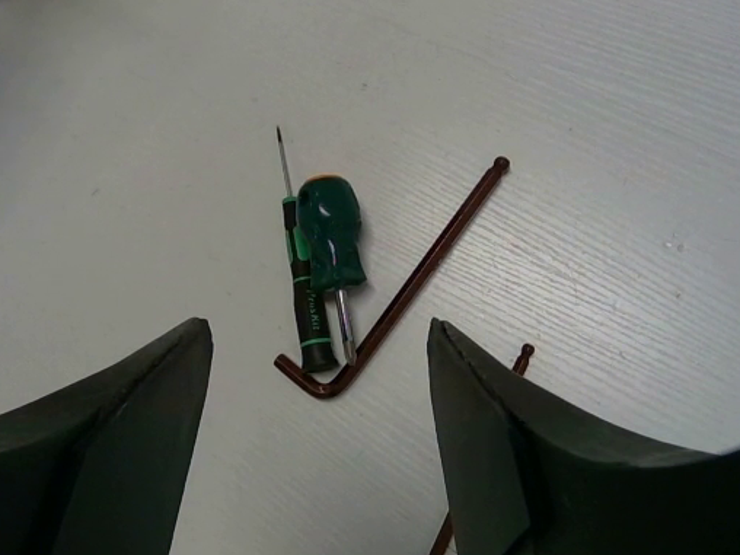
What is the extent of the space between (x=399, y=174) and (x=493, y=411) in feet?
0.787

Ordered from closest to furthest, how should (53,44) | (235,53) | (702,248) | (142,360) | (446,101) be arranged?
(142,360), (702,248), (446,101), (235,53), (53,44)

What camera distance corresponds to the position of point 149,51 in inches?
15.02

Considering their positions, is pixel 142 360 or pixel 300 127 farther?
pixel 300 127

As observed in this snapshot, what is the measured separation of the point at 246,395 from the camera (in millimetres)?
310

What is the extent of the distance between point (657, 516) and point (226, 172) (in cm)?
32.7

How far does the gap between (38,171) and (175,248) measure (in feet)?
0.434

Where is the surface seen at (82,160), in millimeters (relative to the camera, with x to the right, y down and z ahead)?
(-195, -79, 375)

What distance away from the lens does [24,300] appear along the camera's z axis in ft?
1.189

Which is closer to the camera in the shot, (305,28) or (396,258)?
(396,258)

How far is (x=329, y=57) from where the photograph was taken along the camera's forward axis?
0.344 meters

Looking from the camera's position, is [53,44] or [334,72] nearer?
[334,72]

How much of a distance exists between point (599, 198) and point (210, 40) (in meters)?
0.263

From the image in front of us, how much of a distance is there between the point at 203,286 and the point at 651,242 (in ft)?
0.787

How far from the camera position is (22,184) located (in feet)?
1.262

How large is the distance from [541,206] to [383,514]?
0.566ft

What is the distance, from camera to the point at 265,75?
35.3 cm

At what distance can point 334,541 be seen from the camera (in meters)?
0.283

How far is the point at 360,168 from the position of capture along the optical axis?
12.72 inches

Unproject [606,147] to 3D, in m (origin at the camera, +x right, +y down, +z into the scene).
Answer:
(0.119, -0.066, 0.292)

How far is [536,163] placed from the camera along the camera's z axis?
29.9 cm

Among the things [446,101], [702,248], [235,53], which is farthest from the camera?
[235,53]

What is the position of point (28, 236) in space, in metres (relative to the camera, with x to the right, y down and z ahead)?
(-0.232, -0.028, 0.373)
